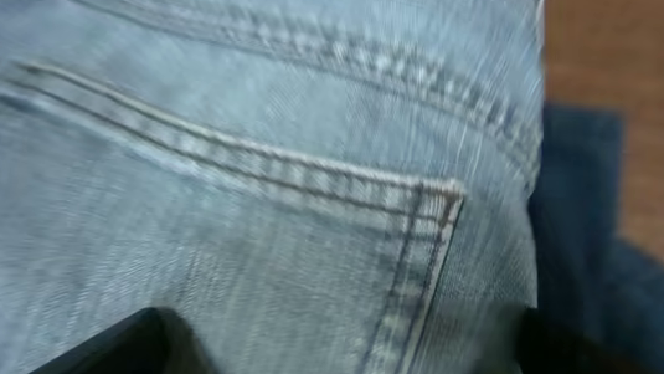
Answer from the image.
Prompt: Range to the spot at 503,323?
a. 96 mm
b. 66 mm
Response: a

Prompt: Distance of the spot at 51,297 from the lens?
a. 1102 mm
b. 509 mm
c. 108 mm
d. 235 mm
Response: c

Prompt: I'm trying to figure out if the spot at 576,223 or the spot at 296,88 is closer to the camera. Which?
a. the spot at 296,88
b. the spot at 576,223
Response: a

